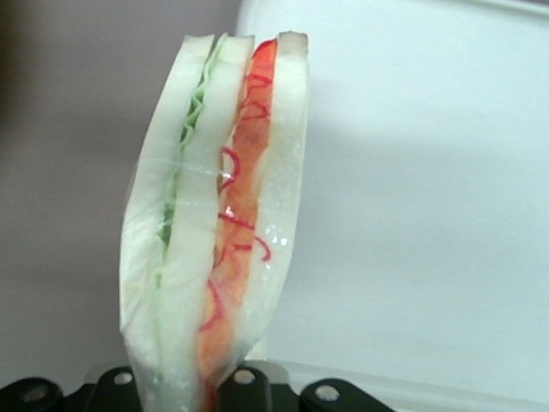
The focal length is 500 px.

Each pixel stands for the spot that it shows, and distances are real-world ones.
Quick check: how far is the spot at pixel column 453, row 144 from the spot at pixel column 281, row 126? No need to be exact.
Approximately 18 cm
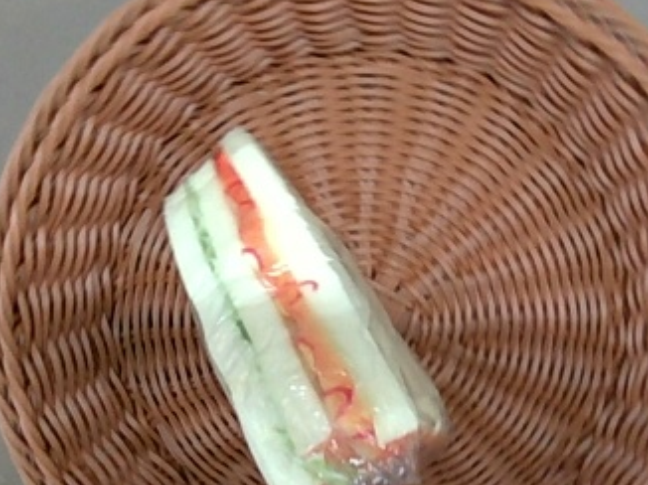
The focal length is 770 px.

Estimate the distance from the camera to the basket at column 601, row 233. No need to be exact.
Approximately 32 cm
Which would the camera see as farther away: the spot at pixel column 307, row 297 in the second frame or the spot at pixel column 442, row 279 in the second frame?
The spot at pixel column 442, row 279 in the second frame
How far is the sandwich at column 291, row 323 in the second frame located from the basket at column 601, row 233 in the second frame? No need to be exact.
Approximately 15 cm
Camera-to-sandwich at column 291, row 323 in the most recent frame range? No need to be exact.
Approximately 24 cm
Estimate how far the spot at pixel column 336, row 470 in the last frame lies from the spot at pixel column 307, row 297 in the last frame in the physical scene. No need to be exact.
Approximately 6 cm
